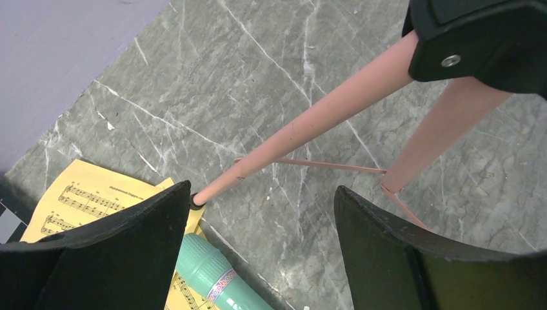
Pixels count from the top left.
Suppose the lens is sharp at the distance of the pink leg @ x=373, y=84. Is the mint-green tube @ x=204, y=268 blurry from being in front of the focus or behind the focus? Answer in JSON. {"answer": "behind the focus"}
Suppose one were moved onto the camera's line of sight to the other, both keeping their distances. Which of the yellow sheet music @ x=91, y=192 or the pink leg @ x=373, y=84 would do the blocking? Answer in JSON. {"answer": "the pink leg"}
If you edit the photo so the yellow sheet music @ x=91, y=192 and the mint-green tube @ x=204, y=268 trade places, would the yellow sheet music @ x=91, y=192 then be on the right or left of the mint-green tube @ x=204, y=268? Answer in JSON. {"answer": "right"}
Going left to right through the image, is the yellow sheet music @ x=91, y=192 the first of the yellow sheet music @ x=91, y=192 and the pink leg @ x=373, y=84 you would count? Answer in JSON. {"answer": "yes"}
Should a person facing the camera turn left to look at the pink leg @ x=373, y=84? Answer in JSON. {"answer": "yes"}
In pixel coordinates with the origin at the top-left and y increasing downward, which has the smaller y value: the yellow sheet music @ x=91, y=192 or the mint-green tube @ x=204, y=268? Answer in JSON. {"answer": "the yellow sheet music"}
